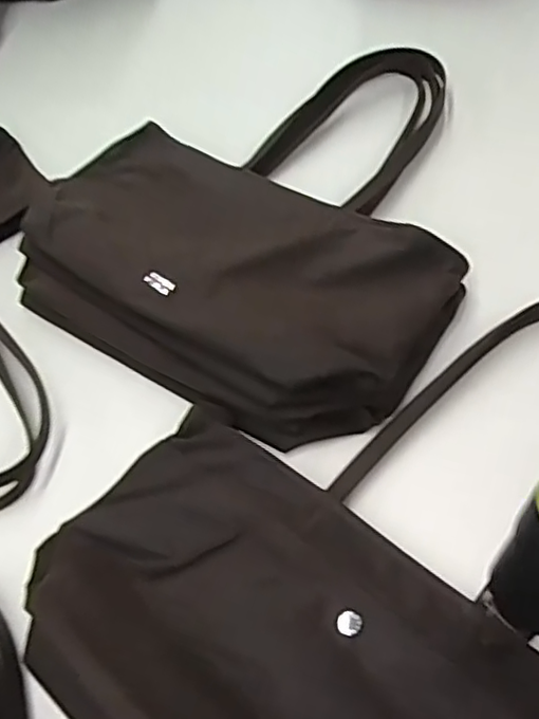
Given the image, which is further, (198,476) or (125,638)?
(198,476)

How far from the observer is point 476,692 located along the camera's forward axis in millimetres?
403

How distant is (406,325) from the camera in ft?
1.822

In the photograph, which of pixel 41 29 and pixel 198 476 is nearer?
pixel 198 476

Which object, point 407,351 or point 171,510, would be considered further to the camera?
point 407,351

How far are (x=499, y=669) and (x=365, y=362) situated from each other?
0.766 feet

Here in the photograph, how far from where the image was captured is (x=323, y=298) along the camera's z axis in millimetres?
566

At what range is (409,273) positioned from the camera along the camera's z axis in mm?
575

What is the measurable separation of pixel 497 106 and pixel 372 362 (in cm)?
42.3

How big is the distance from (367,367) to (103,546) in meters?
0.238

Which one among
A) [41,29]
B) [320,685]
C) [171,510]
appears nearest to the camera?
[320,685]

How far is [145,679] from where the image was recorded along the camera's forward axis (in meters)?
0.409

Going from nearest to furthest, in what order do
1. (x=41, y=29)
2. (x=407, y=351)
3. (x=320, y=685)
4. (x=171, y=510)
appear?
(x=320, y=685), (x=171, y=510), (x=407, y=351), (x=41, y=29)

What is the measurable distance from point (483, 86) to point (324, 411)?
0.480 m

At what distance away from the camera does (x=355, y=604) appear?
0.446m

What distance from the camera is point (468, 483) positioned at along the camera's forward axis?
0.567 meters

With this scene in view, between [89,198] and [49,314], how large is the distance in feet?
0.408

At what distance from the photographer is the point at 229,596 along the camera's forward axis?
0.455m

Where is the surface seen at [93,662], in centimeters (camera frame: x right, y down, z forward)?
(-10.8, 18.7, 40.7)

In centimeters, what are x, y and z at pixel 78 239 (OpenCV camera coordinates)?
(-17.3, -10.8, 62.1)

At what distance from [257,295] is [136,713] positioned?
1.072 feet

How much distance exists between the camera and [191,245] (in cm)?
62.1

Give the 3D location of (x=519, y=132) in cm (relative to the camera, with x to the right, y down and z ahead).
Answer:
(27.9, -25.1, 74.2)
